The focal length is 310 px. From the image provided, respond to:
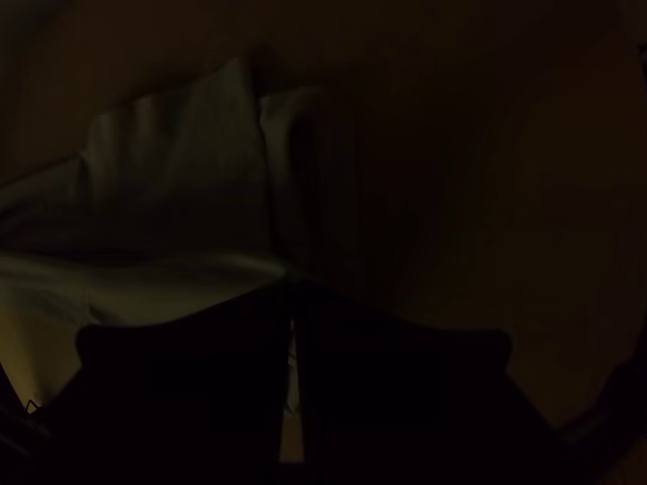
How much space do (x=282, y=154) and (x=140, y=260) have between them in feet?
0.405

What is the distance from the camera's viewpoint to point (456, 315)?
0.656ft

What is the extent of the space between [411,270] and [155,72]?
24.1cm

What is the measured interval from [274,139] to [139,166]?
107mm

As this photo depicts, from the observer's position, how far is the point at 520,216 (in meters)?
0.178

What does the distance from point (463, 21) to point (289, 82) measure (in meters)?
0.129

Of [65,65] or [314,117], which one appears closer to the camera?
[314,117]

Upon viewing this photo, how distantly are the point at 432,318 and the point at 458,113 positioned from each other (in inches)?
5.38

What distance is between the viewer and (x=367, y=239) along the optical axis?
0.618ft

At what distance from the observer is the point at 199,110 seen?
0.185m

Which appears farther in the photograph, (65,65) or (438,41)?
(65,65)

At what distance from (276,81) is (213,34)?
66 millimetres

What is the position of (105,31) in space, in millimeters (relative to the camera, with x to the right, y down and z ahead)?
(-204, -195, 185)

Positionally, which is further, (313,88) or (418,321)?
(418,321)

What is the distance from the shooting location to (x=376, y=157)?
18.4 cm

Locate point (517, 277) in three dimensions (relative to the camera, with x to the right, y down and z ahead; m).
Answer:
(0.138, 0.029, 0.188)

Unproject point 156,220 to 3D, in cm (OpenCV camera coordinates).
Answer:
(-10.7, -1.2, 17.9)

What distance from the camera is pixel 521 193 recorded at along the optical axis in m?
0.174

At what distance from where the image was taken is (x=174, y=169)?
17.1cm

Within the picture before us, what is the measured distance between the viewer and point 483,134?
170 mm

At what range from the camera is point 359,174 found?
17.8 cm
